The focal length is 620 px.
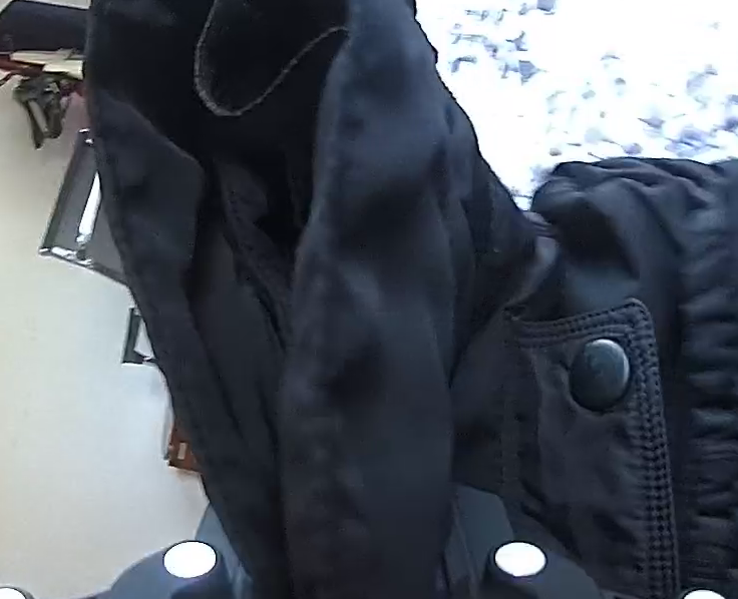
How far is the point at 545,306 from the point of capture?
18.1 centimetres

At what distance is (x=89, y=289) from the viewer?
7.318ft

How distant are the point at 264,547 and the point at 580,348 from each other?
0.384ft

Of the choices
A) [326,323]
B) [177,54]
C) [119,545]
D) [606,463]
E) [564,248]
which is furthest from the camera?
[119,545]

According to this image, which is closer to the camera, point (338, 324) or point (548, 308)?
point (338, 324)

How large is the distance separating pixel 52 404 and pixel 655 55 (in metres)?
2.35

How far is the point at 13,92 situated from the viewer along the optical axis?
2138 millimetres

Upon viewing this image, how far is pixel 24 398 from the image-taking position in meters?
2.10

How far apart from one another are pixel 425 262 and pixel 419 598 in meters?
0.05

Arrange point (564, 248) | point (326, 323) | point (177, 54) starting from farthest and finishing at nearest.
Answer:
point (564, 248) > point (177, 54) > point (326, 323)

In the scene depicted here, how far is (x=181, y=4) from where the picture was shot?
0.343 feet

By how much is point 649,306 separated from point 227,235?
12.2 centimetres

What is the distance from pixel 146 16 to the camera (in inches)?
3.98

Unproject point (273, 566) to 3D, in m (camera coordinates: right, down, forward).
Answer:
(-0.014, 0.039, 0.084)

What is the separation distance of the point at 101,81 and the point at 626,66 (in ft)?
1.12

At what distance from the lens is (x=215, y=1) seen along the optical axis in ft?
0.34

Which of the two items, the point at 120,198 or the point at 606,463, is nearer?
the point at 120,198

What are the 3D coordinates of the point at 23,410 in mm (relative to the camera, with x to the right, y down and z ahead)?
(-1327, 428, 2088)

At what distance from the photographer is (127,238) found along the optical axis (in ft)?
0.30

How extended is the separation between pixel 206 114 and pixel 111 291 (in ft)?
7.75

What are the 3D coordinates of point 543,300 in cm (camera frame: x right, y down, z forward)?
(5.3, 0.0, 18.1)

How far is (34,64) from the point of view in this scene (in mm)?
1915

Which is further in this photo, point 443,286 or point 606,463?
point 606,463
